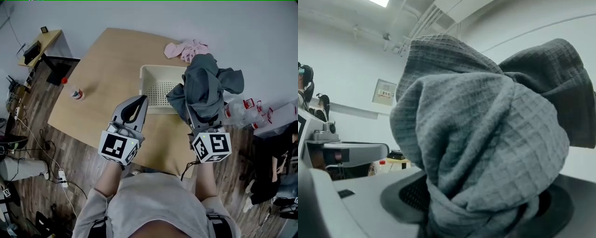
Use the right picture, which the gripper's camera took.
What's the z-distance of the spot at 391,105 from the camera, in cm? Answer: The camera is 254 centimeters from the spot at 391,105.
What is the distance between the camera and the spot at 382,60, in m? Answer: Close to 2.35 meters.
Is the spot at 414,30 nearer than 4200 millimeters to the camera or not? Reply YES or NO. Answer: YES
